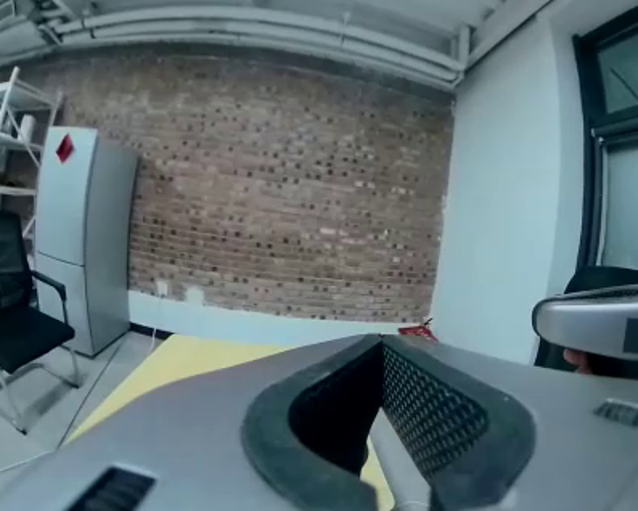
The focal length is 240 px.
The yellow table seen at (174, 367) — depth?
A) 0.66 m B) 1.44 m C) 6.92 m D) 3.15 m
A)
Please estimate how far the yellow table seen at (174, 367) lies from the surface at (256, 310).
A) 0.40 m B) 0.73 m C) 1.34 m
C)
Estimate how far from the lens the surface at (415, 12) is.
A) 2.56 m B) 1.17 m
B)
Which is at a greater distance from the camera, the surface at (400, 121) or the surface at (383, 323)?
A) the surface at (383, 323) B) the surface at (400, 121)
A)
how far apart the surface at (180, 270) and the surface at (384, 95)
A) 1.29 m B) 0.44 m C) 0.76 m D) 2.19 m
D)
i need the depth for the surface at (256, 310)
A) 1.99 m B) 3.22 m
A)
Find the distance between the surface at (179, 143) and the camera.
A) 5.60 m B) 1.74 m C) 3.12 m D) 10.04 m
B)
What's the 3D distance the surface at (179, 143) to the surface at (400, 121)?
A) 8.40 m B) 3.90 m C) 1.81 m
C)
